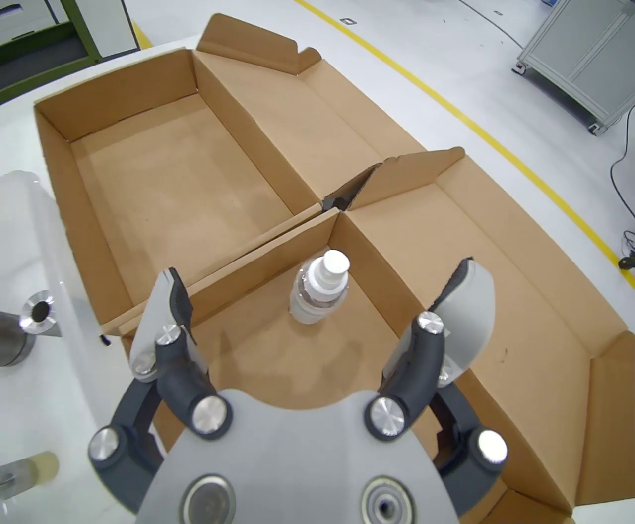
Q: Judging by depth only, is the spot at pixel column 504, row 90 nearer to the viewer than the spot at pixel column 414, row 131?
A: no
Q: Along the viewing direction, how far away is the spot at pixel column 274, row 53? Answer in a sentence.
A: Its depth is about 39.1 cm.
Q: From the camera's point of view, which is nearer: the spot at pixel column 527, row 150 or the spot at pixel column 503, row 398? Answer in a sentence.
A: The spot at pixel column 503, row 398 is the nearer one.
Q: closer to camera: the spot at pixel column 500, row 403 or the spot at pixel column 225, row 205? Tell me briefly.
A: The spot at pixel column 500, row 403, I think.
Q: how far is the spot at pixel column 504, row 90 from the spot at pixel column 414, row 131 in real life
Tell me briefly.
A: About 125.9 cm apart.
